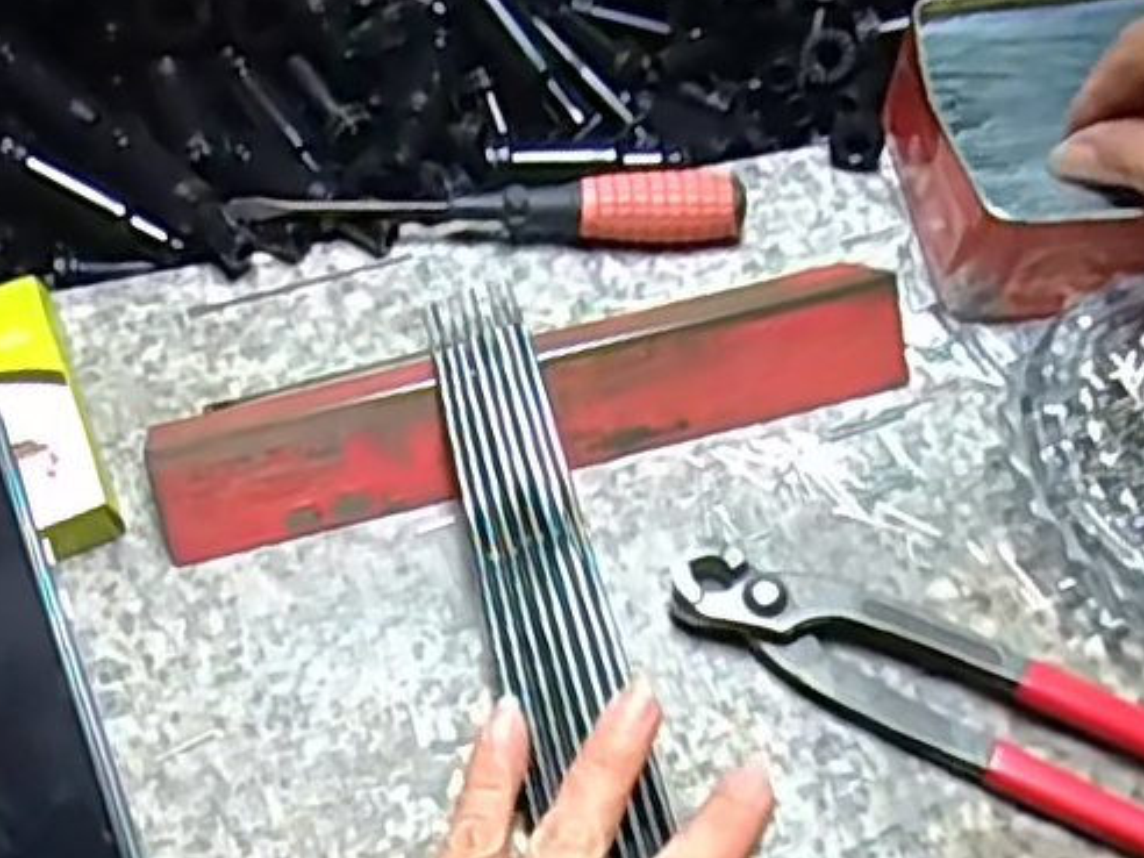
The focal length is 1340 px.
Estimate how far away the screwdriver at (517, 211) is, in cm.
44.4
